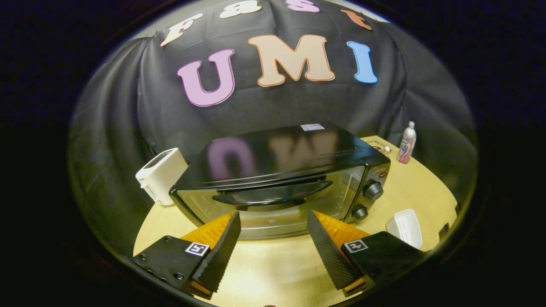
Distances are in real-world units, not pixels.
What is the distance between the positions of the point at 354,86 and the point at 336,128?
0.499 m

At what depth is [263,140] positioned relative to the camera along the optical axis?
0.871 feet

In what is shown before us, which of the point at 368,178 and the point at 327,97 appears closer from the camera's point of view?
the point at 368,178

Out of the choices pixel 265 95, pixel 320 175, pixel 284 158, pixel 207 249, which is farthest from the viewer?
pixel 265 95

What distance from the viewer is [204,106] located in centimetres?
53.6

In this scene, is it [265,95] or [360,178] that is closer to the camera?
[360,178]

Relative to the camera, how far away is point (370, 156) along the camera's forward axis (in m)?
0.166

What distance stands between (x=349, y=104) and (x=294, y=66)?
0.350 meters

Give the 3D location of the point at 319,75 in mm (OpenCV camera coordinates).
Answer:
(196, -430, 500)

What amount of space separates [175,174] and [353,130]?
0.853m

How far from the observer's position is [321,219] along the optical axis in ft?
0.381

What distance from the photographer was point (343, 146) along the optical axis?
0.201m

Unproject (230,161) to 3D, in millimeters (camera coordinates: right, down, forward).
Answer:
(-68, 5, 205)

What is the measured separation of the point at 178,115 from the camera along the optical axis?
0.538 m

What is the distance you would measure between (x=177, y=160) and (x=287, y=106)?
20.19 inches

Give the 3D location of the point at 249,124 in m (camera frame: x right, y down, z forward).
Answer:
(-0.119, -0.180, 0.607)

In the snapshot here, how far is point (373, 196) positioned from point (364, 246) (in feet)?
0.473

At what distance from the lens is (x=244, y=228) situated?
0.209 meters

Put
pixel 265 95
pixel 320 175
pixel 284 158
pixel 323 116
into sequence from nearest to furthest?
pixel 320 175
pixel 284 158
pixel 265 95
pixel 323 116

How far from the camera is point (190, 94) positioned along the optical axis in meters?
0.491

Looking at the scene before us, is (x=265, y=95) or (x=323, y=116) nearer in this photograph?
(x=265, y=95)

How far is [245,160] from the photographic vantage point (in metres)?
0.202

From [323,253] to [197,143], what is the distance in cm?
72.7
